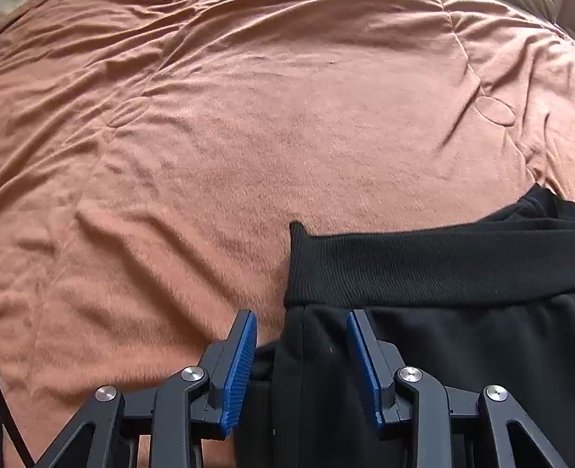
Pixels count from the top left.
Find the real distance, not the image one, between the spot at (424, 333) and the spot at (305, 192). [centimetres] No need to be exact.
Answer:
12 cm.
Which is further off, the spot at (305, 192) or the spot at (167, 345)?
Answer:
The spot at (305, 192).
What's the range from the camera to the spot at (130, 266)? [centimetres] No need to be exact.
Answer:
17 cm.
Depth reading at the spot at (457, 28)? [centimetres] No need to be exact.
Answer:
31 cm.
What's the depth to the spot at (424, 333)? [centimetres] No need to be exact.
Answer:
12 cm.
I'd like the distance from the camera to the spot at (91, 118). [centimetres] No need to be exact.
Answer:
26 cm.
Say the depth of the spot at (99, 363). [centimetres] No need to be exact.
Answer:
14 cm.
